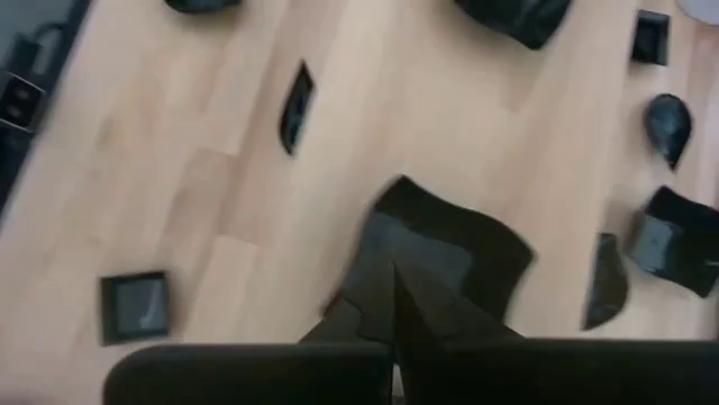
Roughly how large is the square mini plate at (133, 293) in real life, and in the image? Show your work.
Physical size ≈ 5.8 cm
Edge pixels: (131, 275), (138, 339)
Size in pixels = √((138 − 131)² + (339 − 275)²) = 64 px
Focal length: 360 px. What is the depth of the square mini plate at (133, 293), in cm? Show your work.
Depth = focal length × physical size ÷ size in pixels = 360 × 5.8 ÷ 64 = 32.6 cm
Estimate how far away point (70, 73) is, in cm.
36.8
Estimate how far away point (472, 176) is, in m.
0.223
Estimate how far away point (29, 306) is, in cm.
33.5
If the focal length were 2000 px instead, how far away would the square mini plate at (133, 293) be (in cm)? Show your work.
Depth = focal length × physical size ÷ size in pixels = 2000 × 5.8 ÷ 64 = 181.2 cm
